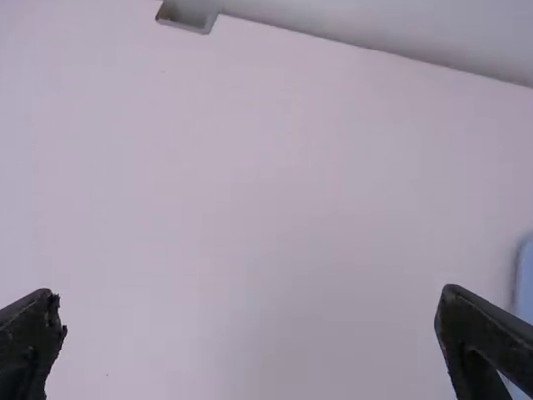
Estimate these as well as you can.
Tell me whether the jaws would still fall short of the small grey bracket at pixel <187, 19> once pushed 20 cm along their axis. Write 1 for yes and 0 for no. 1
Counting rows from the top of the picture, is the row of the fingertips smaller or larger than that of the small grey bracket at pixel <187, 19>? larger
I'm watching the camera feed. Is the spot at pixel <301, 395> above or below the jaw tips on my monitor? below
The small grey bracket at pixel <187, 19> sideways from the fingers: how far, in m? left by 0.068 m
